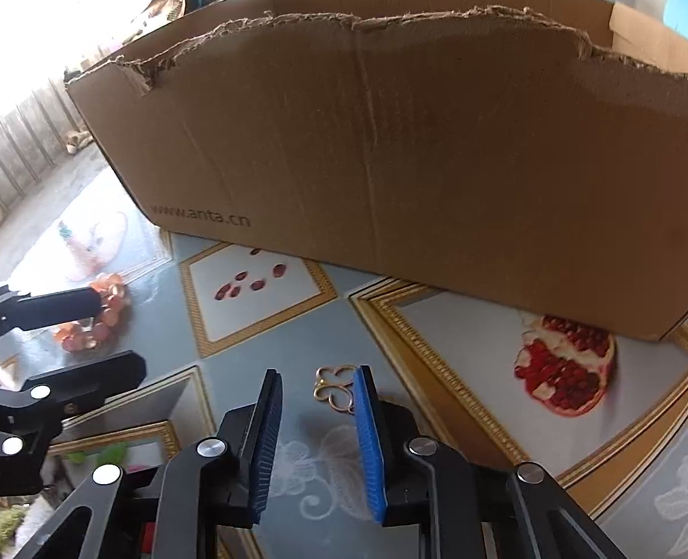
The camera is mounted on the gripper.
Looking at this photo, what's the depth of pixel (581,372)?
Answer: 0.116 m
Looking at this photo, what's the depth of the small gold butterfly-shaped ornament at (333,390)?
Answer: 0.129 m
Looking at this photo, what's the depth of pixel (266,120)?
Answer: 0.108 m
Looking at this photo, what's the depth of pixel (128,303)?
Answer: 0.172 m
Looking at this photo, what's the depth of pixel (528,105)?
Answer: 0.072 m
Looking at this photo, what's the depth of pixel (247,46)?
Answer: 0.084 m
